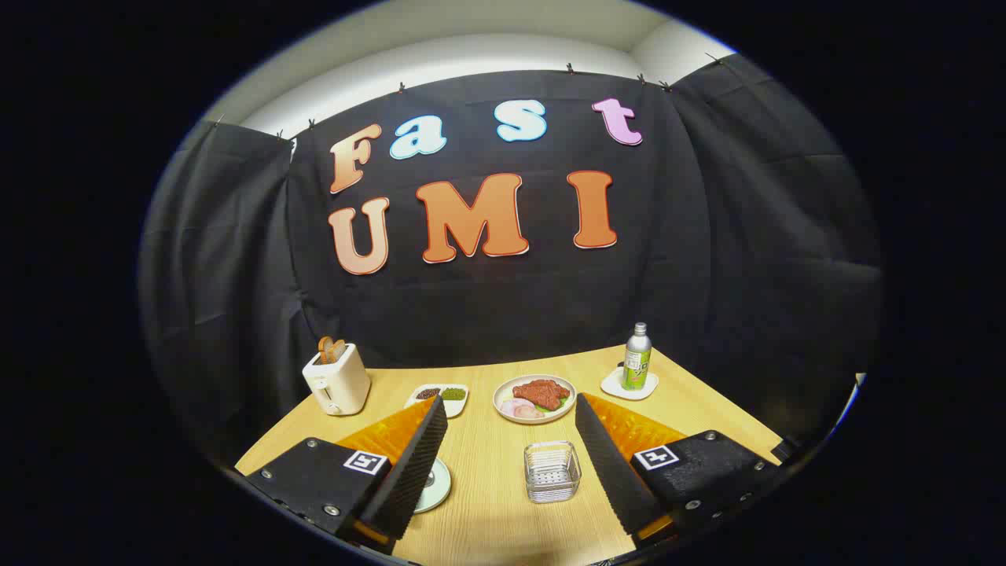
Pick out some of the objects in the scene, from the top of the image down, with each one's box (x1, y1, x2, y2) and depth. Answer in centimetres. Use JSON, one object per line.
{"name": "pink letter", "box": [592, 98, 642, 145], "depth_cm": 68.6}
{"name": "light blue letter", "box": [494, 100, 547, 142], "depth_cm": 71.3}
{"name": "light blue letter", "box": [390, 116, 447, 160], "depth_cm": 72.7}
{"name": "orange letter", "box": [330, 124, 381, 194], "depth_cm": 73.2}
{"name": "orange letter", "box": [567, 171, 617, 248], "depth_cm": 80.7}
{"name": "orange letter", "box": [417, 174, 529, 263], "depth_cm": 79.4}
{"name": "orange letter", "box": [329, 197, 390, 275], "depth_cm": 80.6}
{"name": "green bottle", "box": [622, 322, 652, 391], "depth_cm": 50.0}
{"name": "white toaster", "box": [302, 344, 371, 416], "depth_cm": 49.0}
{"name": "white divided dish", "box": [601, 367, 659, 400], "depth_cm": 57.1}
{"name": "brown cooked meat", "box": [513, 380, 570, 410], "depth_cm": 54.9}

